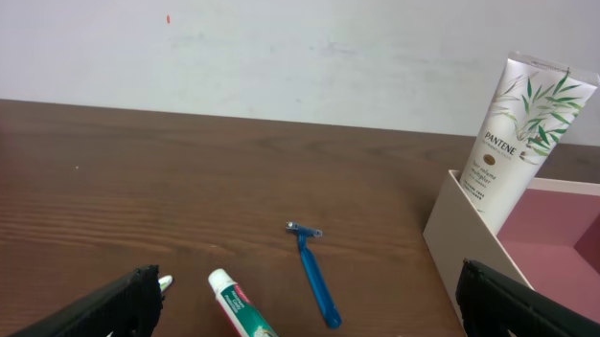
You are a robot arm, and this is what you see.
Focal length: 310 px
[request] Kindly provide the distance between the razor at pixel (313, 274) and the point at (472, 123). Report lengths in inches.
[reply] The distance is about 20.1 inches.
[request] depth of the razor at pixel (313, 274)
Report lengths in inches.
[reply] The camera is 11.9 inches from the razor at pixel (313, 274).
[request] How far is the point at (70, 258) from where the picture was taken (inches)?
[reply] 11.7 inches or so.
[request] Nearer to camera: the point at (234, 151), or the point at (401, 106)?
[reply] Looks like the point at (234, 151).
